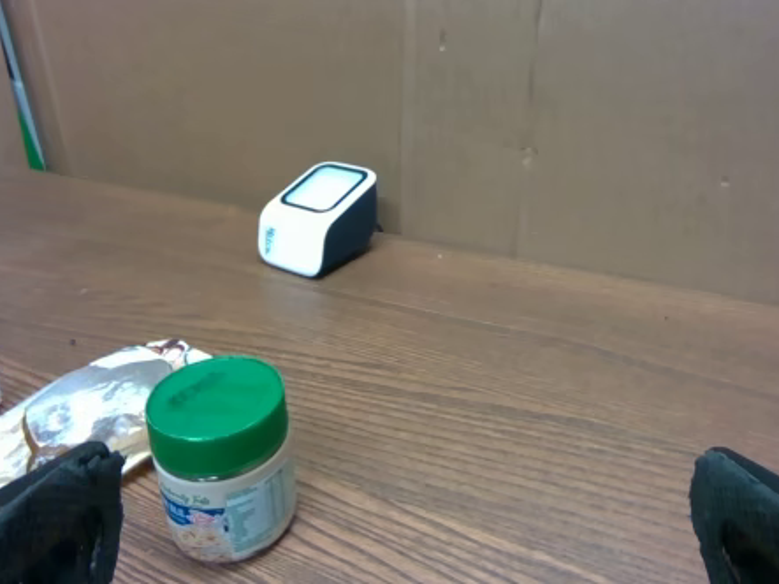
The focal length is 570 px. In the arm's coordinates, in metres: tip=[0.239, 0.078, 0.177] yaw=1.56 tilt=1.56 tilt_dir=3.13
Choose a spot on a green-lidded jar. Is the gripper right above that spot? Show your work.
Green-lidded jar: at (217, 410)
Spot straight below the gripper: below the image
Offset right in the image ≈ -0.094 m
Offset up in the image ≈ 0.143 m
Image right, in the arm's axes = (cos(yaw), sin(yaw)) = (cos(1.56), sin(1.56)) = (0.011, 1.000)
Image up, in the arm's axes = (-sin(yaw), cos(yaw)) = (-1.000, 0.011)
Move = offset right · image right + offset up · image up = -0.094 · (0.011, 1.000) + 0.143 · (-1.000, 0.011) = (-0.144, -0.092) m
New position = tip + move = (0.239, 0.078) + (-0.144, -0.092) = (0.095, -0.014) m
Length of the move = √((-0.144)² + (-0.092)²) = 0.171 m
Lined up (within 0.02 m)? 0.171 ≥ 0.02, so no
